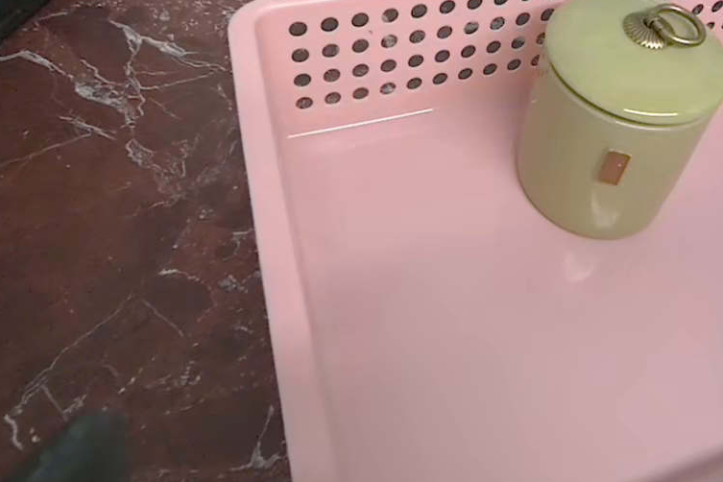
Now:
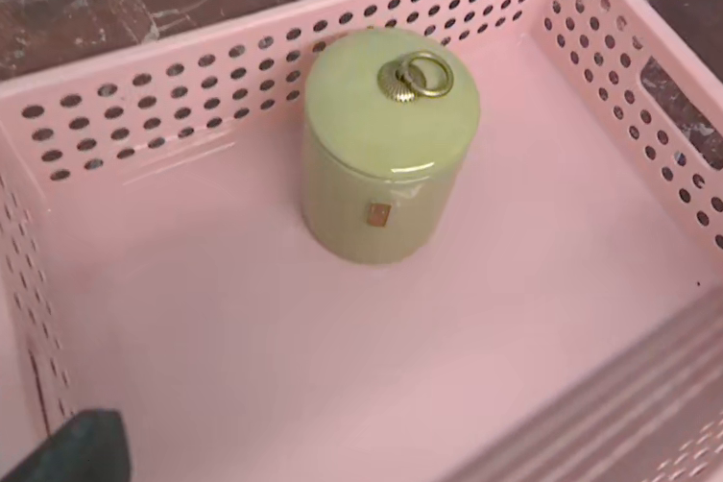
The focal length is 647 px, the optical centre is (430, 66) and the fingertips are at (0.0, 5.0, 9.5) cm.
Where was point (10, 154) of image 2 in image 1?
[274, 66]
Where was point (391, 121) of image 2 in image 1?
[638, 64]
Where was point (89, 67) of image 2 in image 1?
out of view
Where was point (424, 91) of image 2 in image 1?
[675, 39]
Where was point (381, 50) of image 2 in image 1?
[624, 4]
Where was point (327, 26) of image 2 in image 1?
out of view
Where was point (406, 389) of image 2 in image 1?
[625, 368]
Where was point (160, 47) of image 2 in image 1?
out of view
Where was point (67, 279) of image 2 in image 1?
[302, 198]
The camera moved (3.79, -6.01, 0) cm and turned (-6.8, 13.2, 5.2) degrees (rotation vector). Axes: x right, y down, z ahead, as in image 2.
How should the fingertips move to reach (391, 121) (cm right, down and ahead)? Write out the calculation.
Match in image 1: (638, 64)
Lens distortion: small
Without the rotation = (638, 64) rotated by (6.8, -13.2, -5.2) degrees = (479, -23)
Disparity in y = -23 − 121 = -144 px
Pixels from centre = -23 − 66 = -89 px
Depth = (focal length × move down − pixels from centre × move ahead) / disparity = (647 × (-6.01) − (-89) × 0) / (-144) = (-3888.47 − 0) / (-144) = -3888.47 / (-144) = 27.0 cm
Right of the camera ≈ -1.6 cm
Down from the camera ≈ 2.1 cm
From the fingertips = (right, down, depth) − fingertips = (-1.6, 2.1, 27.0) − (0.0, 5.0, 9.5) = (-1.6, -2.9, 17.5) cm
Would closing now pinch that exact spot? no
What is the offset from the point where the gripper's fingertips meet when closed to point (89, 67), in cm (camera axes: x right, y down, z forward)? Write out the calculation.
Match in image 1: out of view, so can't triangulate
Depth by eye ≈ 27.8 cm
Right of the camera = (x − centre x) × depth / focal length = (89 − 430) × 27.8 / 647 = -14.7 cm
Down from the camera = (y − centre y) × depth / focal length = (67 − 66) × 27.8 / 647 = 0.0 cm
From the fingertips = (right, down, depth) − fingertips = (-14.7, 0.0, 27.8) − (0.0, 5.0, 9.5) = (-14.7, -5.0, 18.3) cm
Would closing now pinch that exact spot? no
